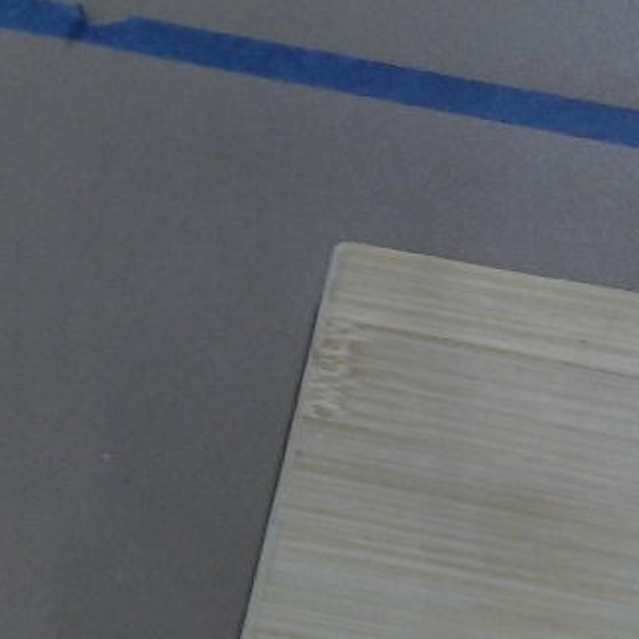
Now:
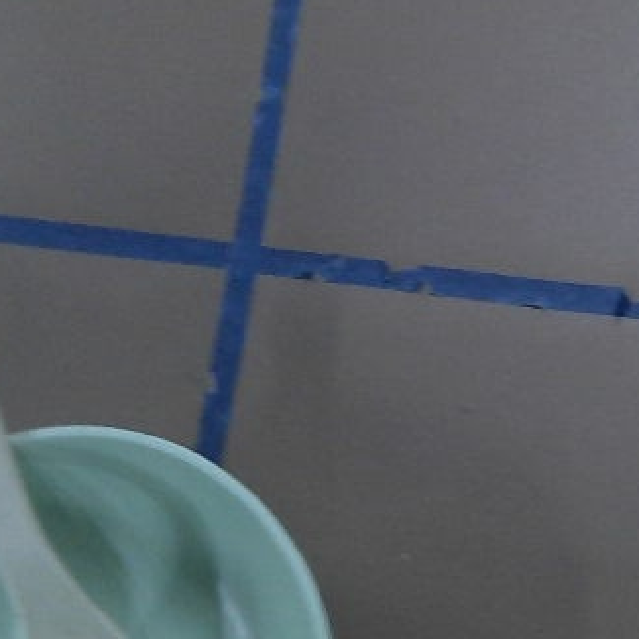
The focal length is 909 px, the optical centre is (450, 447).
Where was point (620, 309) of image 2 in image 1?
[75, 32]
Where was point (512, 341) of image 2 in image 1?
out of view
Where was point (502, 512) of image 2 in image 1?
out of view
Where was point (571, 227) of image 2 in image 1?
out of view
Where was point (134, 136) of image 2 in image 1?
out of view
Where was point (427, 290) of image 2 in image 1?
out of view
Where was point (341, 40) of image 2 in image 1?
out of view
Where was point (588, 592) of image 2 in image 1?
out of view
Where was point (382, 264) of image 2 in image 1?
out of view
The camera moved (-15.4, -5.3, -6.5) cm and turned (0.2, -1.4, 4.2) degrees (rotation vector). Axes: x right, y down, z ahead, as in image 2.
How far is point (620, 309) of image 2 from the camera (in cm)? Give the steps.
In image 1: (75, 32)
Lens distortion: small
With the camera's turn undone = (75, 32) rotated by (-0.2, 1.4, -4.2) degrees = (72, 67)
Disparity in x = 72 − 620 = -548 px
Pixels from centre = 72 − 450 = -378 px
Depth = (focal length × move right − pixels from centre × move ahead) / disparity = (909 × (-15.4) − (-378) × (-6.5)) / (-548) = (-13998.6 − 2457) / (-548) = -16455.6 / (-548) = 30.0 cm
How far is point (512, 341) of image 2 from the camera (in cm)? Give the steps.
In image 1: out of view, so can't triangulate
Estimated depth ≈ 29.8 cm
